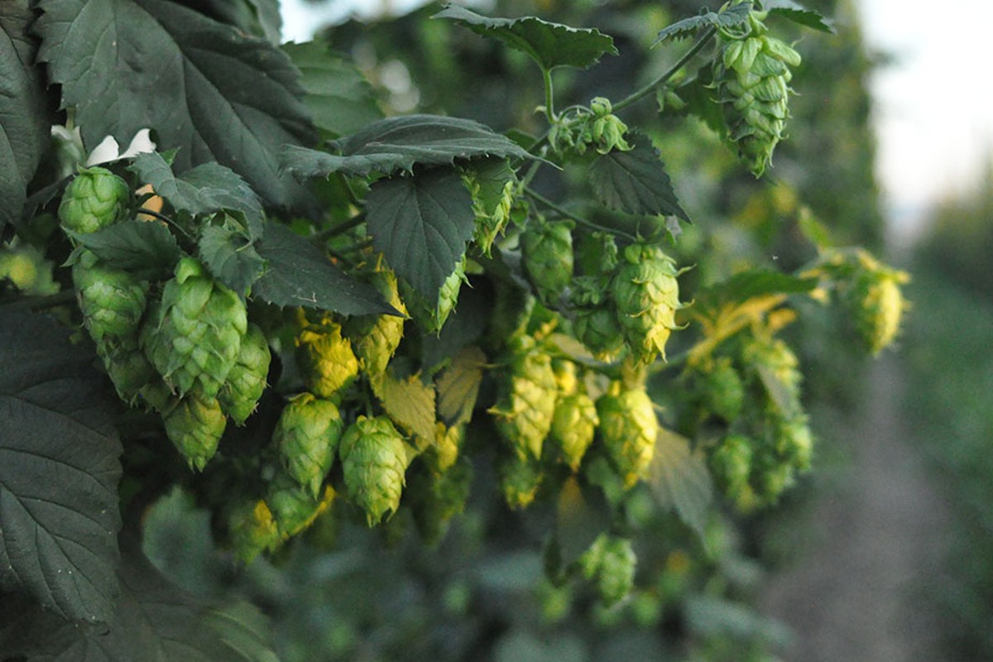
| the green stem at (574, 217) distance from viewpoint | 45.4 cm |
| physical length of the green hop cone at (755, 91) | 4.8 cm |
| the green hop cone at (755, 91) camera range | 42.5 cm |
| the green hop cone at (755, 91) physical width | 2.1 cm |
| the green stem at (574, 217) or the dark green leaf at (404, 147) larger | the dark green leaf |
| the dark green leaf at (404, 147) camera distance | 40.3 cm |
